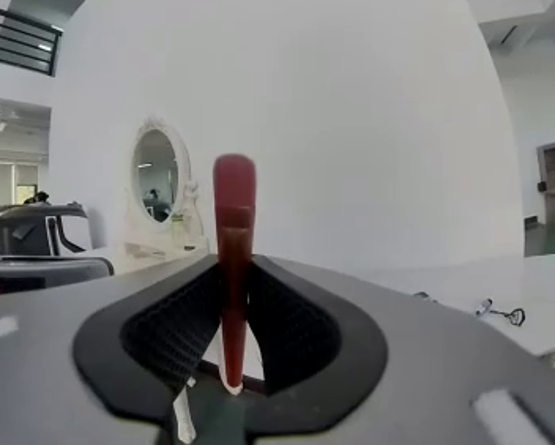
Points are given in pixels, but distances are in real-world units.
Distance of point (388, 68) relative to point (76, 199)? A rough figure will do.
264 cm
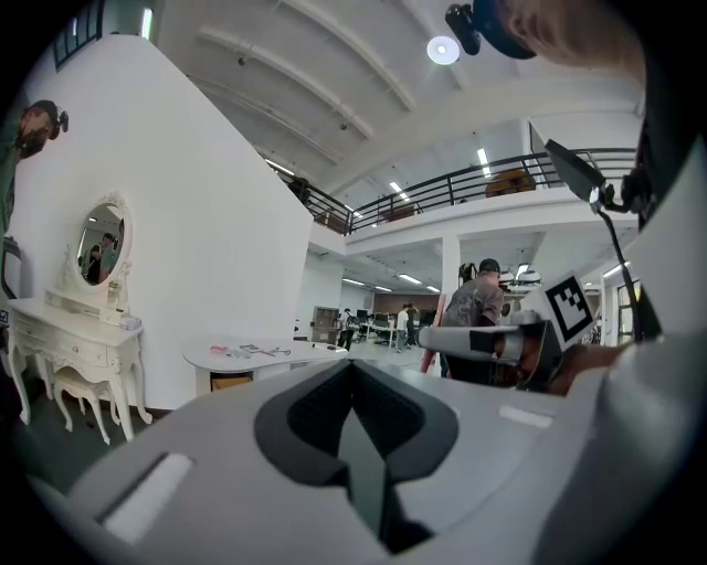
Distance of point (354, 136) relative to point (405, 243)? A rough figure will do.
411 cm
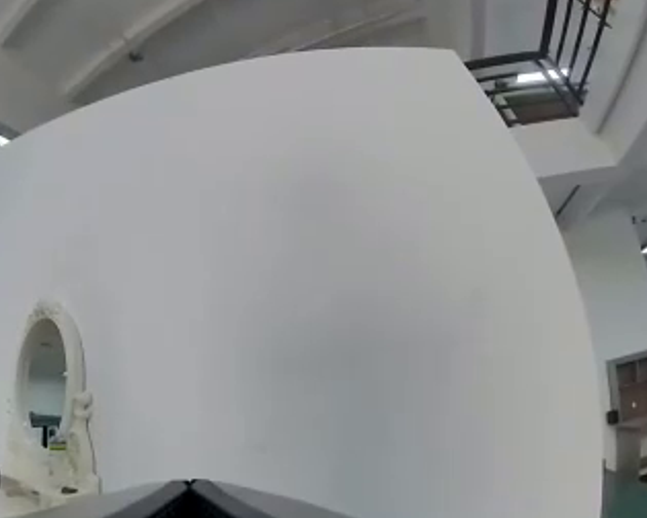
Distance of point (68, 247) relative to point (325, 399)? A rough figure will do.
125 cm
